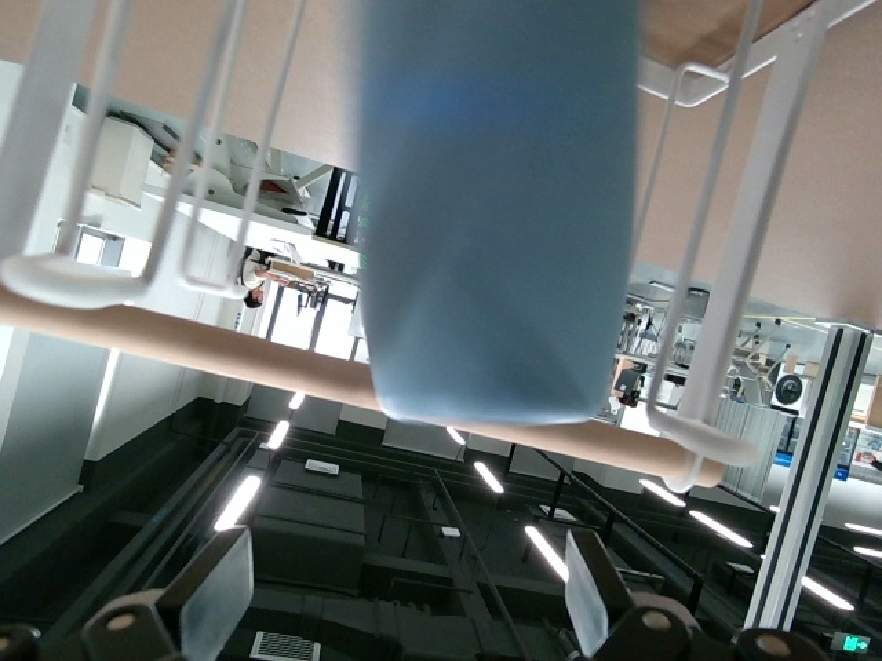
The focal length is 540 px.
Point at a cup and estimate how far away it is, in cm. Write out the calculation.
Location: (498, 233)
Edge pixels: (360, 212), (631, 212)
Size in the image = 631 - 360 = 271 px
Physical size ≈ 5.6 cm
Distance from the camera = focal length * physical size / size in the image = 540 * 5.6 / 271 = 11.2 cm
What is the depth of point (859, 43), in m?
0.202
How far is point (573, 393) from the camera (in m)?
0.114
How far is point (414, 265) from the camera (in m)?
0.111
